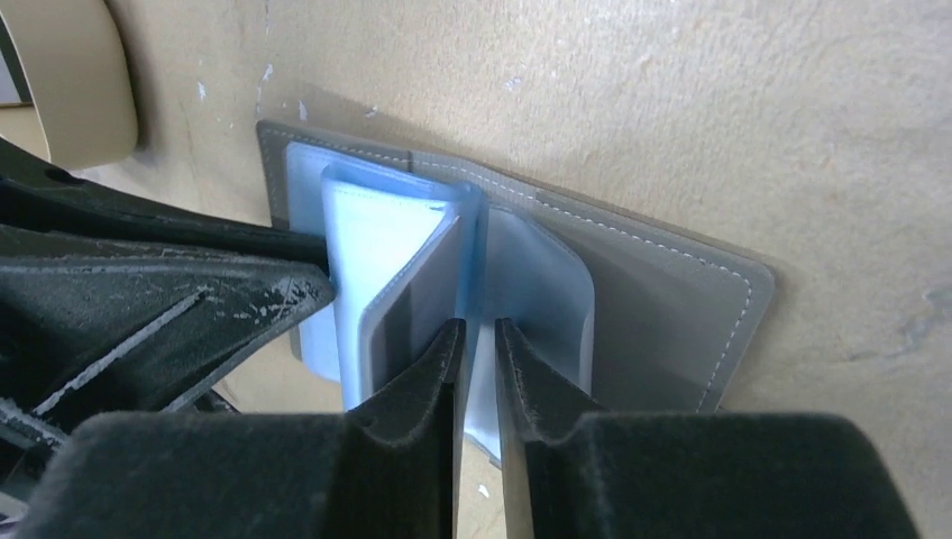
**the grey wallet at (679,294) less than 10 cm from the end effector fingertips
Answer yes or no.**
Yes.

